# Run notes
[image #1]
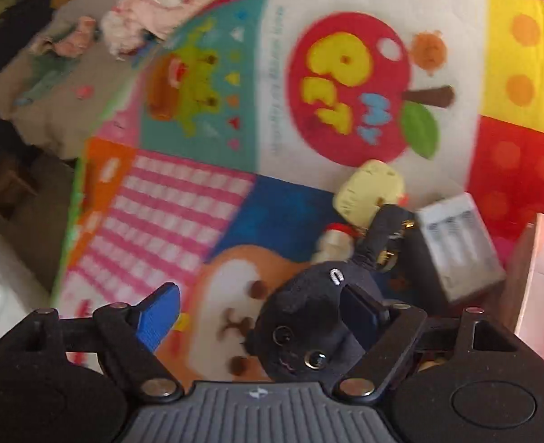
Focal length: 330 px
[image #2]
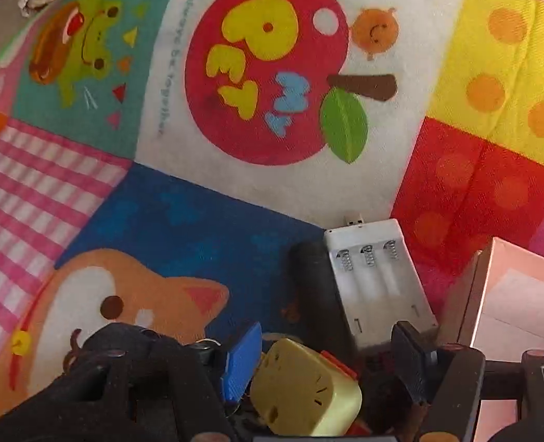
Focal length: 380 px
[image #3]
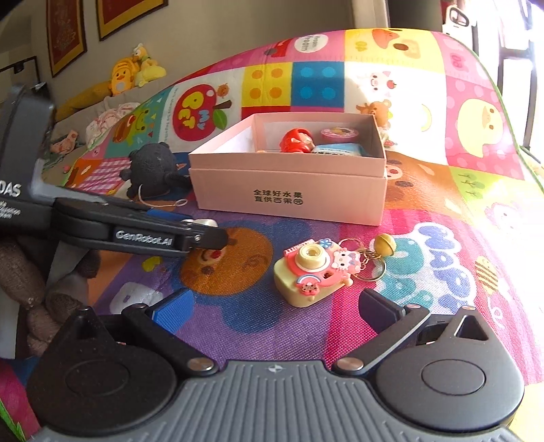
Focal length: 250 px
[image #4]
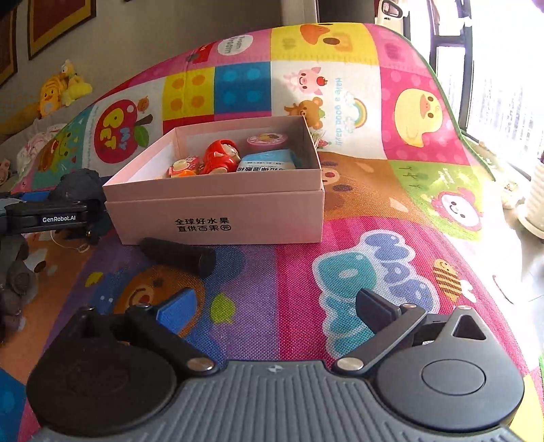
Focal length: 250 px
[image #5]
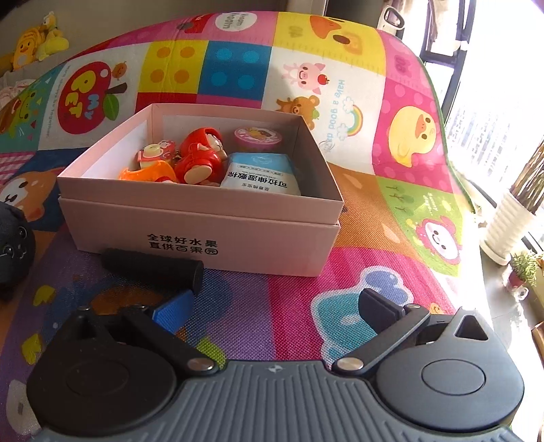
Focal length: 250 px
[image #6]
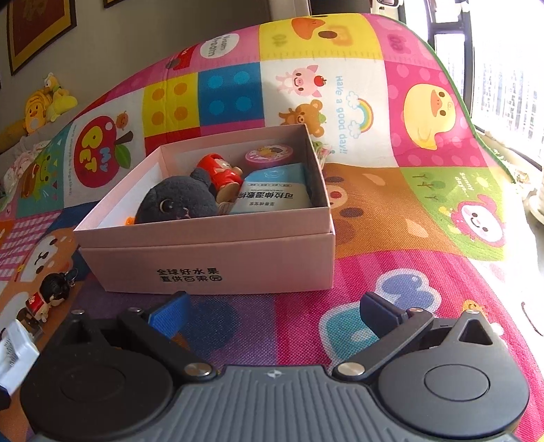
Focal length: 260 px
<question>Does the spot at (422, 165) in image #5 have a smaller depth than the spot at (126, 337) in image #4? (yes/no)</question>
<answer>no</answer>
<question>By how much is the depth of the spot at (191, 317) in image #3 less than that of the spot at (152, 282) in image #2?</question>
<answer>6.6 cm</answer>
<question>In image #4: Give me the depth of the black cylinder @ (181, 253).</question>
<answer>19.8 cm</answer>
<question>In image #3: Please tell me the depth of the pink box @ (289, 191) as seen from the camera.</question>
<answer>23.8 cm</answer>
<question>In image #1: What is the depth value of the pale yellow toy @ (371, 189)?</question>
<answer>25.9 cm</answer>
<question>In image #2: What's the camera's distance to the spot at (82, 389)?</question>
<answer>7.2 cm</answer>
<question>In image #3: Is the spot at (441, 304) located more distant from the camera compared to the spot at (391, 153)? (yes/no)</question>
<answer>no</answer>
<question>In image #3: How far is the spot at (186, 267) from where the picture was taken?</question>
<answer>21.6 cm</answer>
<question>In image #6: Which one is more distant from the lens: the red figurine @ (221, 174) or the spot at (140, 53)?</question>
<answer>the spot at (140, 53)</answer>
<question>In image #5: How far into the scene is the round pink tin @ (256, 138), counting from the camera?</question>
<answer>27.3 cm</answer>
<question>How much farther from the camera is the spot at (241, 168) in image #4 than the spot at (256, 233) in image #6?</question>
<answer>9.4 cm</answer>
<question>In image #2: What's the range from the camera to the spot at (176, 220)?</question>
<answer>26.7 cm</answer>
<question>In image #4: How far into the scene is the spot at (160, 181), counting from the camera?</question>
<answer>19.0 cm</answer>
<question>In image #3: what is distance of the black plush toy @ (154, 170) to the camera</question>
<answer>30.7 cm</answer>
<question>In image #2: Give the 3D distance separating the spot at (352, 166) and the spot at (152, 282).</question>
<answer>14.8 cm</answer>
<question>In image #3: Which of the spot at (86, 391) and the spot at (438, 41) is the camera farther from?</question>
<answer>the spot at (438, 41)</answer>
